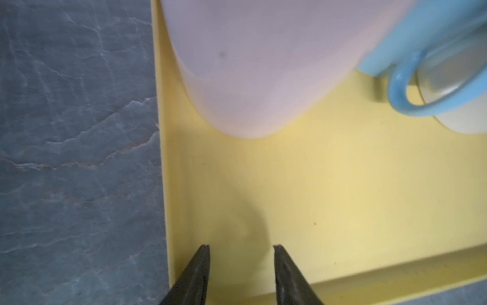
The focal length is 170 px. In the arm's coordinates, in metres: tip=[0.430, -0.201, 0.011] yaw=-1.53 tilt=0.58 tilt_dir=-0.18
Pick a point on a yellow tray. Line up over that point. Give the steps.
Yellow tray: at (316, 198)
Spot straight below the gripper: (238, 247)
Offset right in the picture ~ 0.052 m
Offset up in the picture ~ 0.026 m
Picture right, in the arm's axes = (cos(yaw), sin(yaw)) = (cos(-1.53), sin(-1.53)) = (0.041, -0.999)
Picture up, in the arm's axes = (-sin(yaw), cos(yaw)) = (0.999, 0.041)
Move = offset right * picture right + offset up * picture up = 0.052 * (0.041, -0.999) + 0.026 * (0.999, 0.041) = (0.028, -0.051) m
Goal = tip + move = (0.430, -0.201) + (0.028, -0.051) = (0.458, -0.252) m
Length of the move = sqrt(0.028**2 + (-0.051)**2) = 0.058 m
Lined up before the move (within 0.02 m)? 0.058 >= 0.02, so no
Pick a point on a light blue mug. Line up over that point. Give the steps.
Light blue mug: at (411, 33)
Spot straight below the gripper: (238, 247)
Offset right in the picture ~ 0.088 m
Offset up in the picture ~ 0.110 m
Picture right, in the arm's axes = (cos(yaw), sin(yaw)) = (cos(-1.53), sin(-1.53)) = (0.041, -0.999)
Picture up, in the arm's axes = (-sin(yaw), cos(yaw)) = (0.999, 0.041)
Move = offset right * picture right + offset up * picture up = 0.088 * (0.041, -0.999) + 0.110 * (0.999, 0.041) = (0.113, -0.083) m
Goal = tip + move = (0.430, -0.201) + (0.113, -0.083) = (0.543, -0.284) m
Length of the move = sqrt(0.113**2 + (-0.083)**2) = 0.140 m
Lined up before the move (within 0.02 m)? 0.140 >= 0.02, so no
